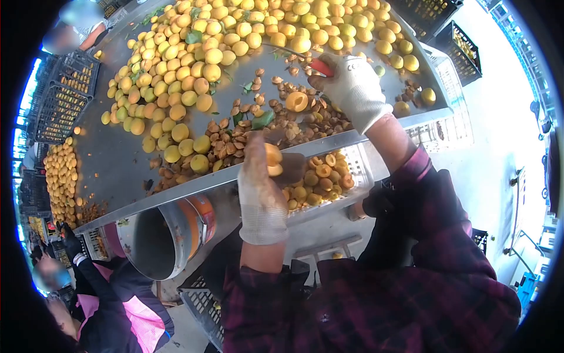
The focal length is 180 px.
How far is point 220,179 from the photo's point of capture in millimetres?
322

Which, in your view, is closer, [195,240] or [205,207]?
[195,240]

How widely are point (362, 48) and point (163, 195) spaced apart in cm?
62.7

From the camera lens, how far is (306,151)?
0.319 metres

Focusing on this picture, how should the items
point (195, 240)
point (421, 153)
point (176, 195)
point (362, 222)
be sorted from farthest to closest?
point (362, 222), point (195, 240), point (176, 195), point (421, 153)

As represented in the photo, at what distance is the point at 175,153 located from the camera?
1.124 feet

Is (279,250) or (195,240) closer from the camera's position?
(279,250)

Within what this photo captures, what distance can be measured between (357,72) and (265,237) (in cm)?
24.2

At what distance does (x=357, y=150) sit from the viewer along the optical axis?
51.6cm

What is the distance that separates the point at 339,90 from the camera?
22.2 centimetres

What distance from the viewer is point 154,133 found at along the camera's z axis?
1.145 feet

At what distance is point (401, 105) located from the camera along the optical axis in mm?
334

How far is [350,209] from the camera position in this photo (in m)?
0.738

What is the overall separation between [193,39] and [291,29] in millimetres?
265

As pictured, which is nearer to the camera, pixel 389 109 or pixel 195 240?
pixel 389 109

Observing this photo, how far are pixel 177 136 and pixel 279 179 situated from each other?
0.272 metres

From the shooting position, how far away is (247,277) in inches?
8.38

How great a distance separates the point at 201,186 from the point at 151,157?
20.9cm

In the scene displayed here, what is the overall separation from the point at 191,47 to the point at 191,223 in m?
0.545

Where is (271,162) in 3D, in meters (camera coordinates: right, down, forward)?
(-0.024, -0.016, 0.256)

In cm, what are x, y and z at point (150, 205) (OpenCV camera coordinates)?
(-31.4, 7.2, 32.0)

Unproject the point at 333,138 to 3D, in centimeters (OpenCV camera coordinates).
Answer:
(8.2, -6.4, 31.8)

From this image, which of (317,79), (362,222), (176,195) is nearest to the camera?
(317,79)
